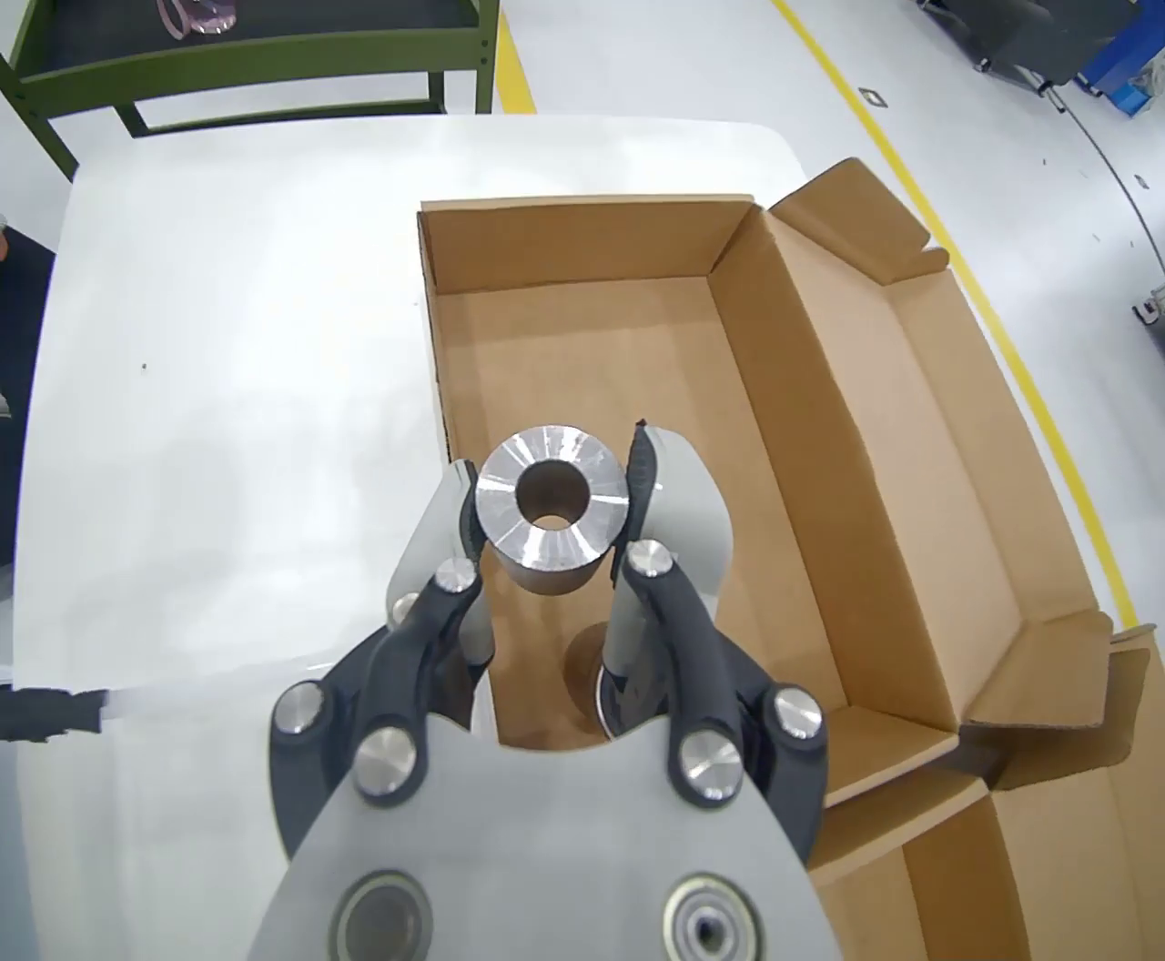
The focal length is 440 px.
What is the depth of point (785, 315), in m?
0.26
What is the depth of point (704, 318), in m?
0.31
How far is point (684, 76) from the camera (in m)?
1.35
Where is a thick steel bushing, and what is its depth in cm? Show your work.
Pixel: (504, 499)
Opposite edges: (513, 436), (595, 568)
Apparent size = sqrt((595 - 513)^2 + (568 - 436)^2) = 155 px
True size ≈ 4.1 cm
Depth = focal length * true size / apparent size = 440 * 4.1 / 155 = 11.6 cm
